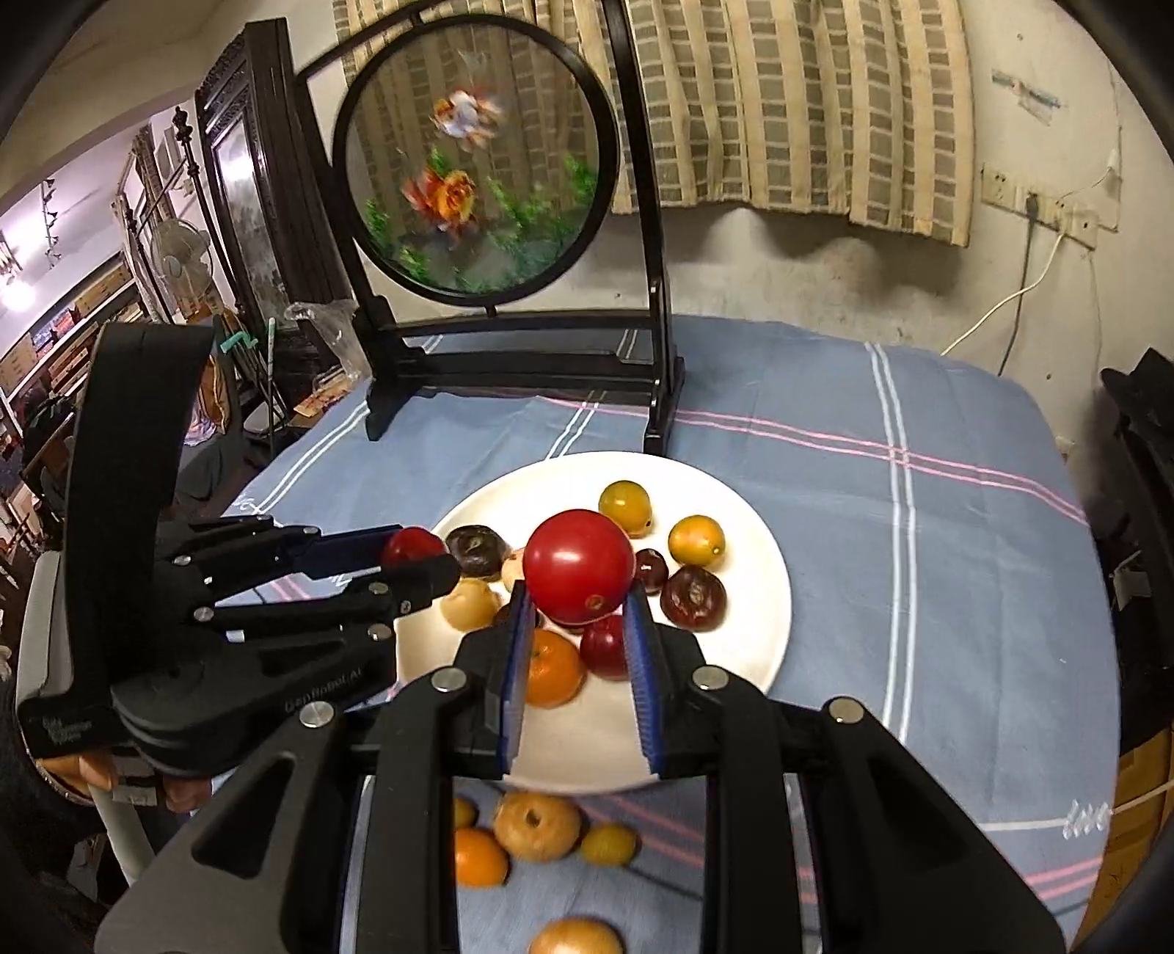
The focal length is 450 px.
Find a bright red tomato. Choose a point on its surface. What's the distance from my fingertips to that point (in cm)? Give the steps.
Where the fingertips would meet: pixel (584, 604), depth ≈ 12.9 cm
Bright red tomato: pixel (577, 561), depth ≈ 10.9 cm
Forward = object depth − fingertip depth = 10.9 − 12.9 = -2.0 cm
Right of the fingertips ≈ -0.2 cm
Down from the fingertips ≈ -1.7 cm
Distance = √(forward² + right² + down²) = √((-2.0)² + (-0.2)² + (-1.7)²) = 2.6 cm
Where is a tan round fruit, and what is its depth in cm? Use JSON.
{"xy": [532, 826], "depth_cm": 17.9}
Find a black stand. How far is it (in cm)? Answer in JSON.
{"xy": [401, 369], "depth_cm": 52.7}
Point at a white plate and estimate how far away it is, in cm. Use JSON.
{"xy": [580, 746], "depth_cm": 22.3}
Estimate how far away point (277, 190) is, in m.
0.98
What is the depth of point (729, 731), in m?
0.06
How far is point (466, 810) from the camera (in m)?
0.20
